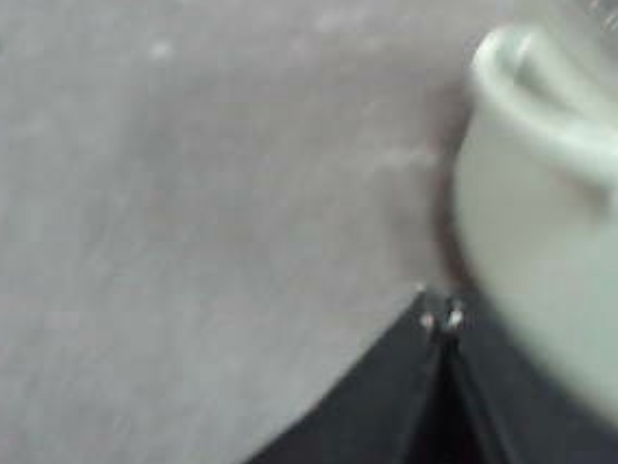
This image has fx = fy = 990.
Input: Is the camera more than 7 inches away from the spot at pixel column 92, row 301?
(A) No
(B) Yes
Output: B
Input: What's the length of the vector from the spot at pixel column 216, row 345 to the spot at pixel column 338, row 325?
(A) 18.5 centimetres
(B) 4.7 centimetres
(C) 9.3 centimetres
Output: B
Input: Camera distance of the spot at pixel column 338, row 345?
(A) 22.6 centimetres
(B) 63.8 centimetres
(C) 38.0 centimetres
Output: C
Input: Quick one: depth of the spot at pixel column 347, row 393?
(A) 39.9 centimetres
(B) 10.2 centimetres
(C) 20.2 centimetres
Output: B
